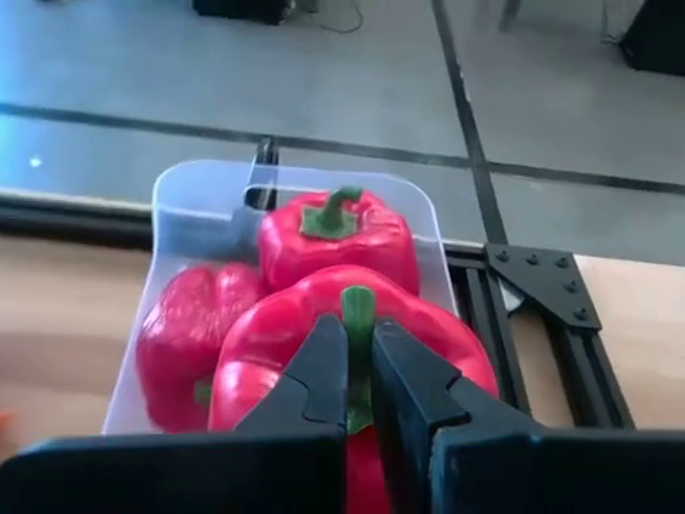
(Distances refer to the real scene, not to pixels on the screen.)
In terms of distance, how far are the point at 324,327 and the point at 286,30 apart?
8.727 ft

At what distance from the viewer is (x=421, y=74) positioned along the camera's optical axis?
2324 mm

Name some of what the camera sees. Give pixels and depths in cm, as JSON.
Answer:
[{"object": "glossy red pepper", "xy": [257, 343], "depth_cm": 12.5}]

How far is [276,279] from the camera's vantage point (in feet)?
0.660

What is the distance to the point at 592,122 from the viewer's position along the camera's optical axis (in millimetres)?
2244

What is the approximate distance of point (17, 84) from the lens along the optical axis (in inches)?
73.10

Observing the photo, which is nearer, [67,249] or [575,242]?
[67,249]

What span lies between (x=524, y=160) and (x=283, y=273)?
196.3 cm

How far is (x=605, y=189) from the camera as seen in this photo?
1.894 meters

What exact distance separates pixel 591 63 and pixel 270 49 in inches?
71.41

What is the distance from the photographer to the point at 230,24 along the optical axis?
241.3 centimetres

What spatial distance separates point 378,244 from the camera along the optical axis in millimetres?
200

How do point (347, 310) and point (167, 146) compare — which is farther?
point (167, 146)

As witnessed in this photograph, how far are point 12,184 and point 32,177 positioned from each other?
0.209 feet

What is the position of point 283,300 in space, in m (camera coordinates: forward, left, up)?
(0.132, 0.017, -0.012)

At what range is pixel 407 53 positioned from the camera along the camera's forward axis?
8.060ft

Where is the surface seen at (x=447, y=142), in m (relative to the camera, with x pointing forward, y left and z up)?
(1.964, -0.436, 0.481)

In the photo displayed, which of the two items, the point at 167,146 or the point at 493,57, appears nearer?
the point at 167,146
